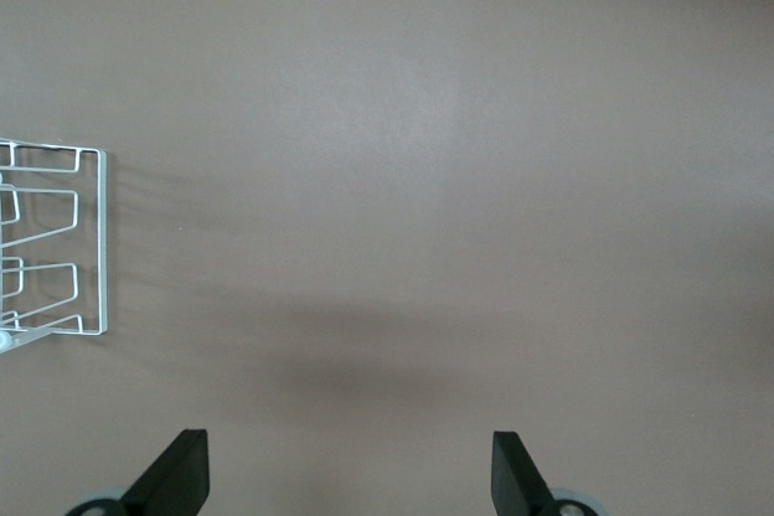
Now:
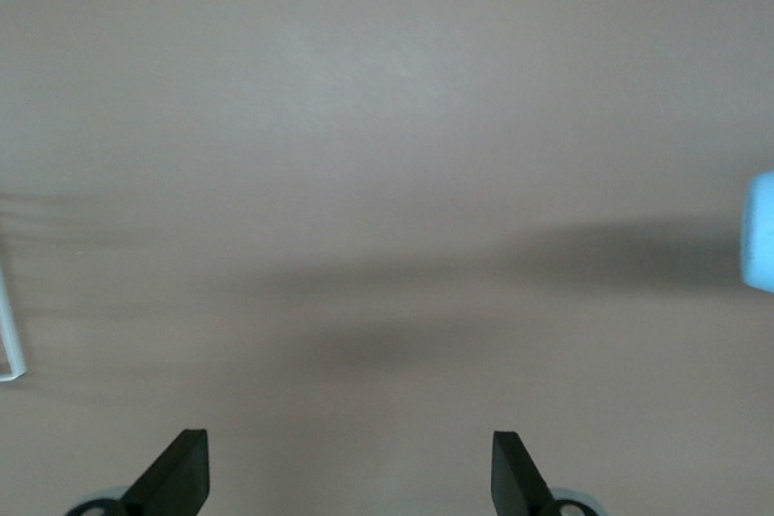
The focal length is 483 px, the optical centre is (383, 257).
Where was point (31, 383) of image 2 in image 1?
[110, 341]
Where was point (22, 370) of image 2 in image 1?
[105, 328]
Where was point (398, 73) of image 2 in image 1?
[494, 116]
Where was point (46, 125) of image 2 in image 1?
[177, 112]
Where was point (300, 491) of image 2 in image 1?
[336, 484]
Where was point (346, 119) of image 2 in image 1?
[442, 148]
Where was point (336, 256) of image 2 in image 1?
[411, 268]
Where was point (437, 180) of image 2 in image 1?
[512, 214]
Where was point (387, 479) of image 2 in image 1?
[420, 485]
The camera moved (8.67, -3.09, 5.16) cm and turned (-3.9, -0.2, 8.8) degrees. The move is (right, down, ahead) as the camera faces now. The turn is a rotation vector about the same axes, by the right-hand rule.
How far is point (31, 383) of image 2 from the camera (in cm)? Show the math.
In image 1: (110, 341)
Lens distortion: small
With the camera's turn undone = (110, 341) rotated by (3.9, 0.2, -8.8) degrees = (129, 347)
Parallax in x = 129 - 31 = 98 px
Pixels from centre = 129 - 383 = -254 px
Depth = (focal length · move right - pixels from centre · move ahead) / parallax = (483 · 8.67 - (-254) · 5.16) / 98 = (4187.61 - (-1310.64)) / 98 = 5498.25 / 98 = 56.1 cm
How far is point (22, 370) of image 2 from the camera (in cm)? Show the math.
In image 1: (105, 328)
Lens distortion: small
With the camera's turn undone = (105, 328) rotated by (3.9, 0.2, -8.8) degrees = (122, 336)
Parallax in x = 122 - 22 = 100 px
Pixels from centre = 122 - 383 = -261 px
Depth = (focal length · move right - pixels from centre · move ahead) / parallax = (483 · 8.67 - (-261) · 5.16) / 100 = (4187.61 - (-1346.76)) / 100 = 5534.37 / 100 = 55.3 cm
